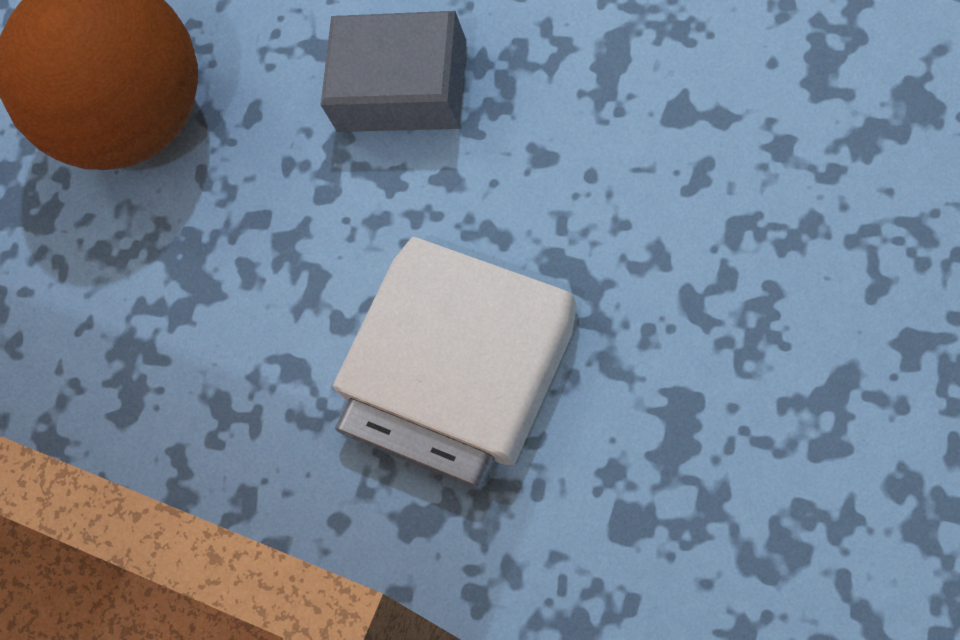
**Question:** Can you tell if pixel (x=479, y=362) is more than 38 cm away from the camera?
**Answer:** no

**Question:** How long would a straight line from the ball at (x=97, y=78) to the plug at (x=453, y=362) be in cm?
**Answer:** 9.4 cm

**Question:** How far away does the plug at (x=453, y=362) sit from the point where this was shot in cm?
**Answer:** 27.5 cm

**Question:** Say the depth of the block at (x=394, y=71). [cm]
**Answer:** 29.5 cm

**Question:** Estimate the camera's range to the ball at (x=97, y=78). [cm]
**Answer:** 28.1 cm

**Question:** depth from camera for pixel (x=94, y=577)
[cm]
**Answer:** 28.2 cm

**Question:** Report the depth value at pixel (x=47, y=584). [cm]
**Answer:** 28.3 cm

**Question:** I'd like the distance from the camera to pixel (x=456, y=402). [cm]
**Answer:** 27.2 cm

